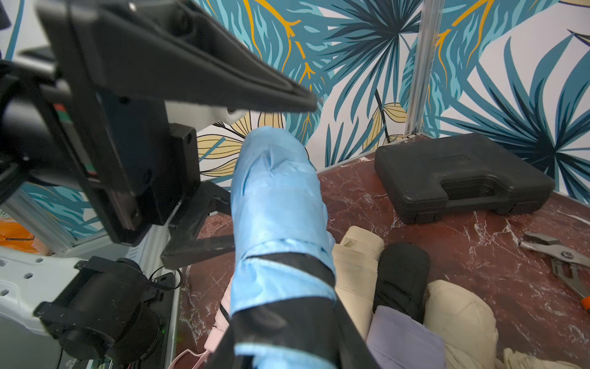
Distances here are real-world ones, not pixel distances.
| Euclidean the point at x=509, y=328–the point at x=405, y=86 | 23 inches |
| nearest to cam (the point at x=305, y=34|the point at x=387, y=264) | The point at x=387, y=264 |
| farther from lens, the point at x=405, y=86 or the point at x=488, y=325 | The point at x=405, y=86 |
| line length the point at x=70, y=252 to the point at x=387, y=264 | 28 inches |
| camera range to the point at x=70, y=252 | 20 inches |
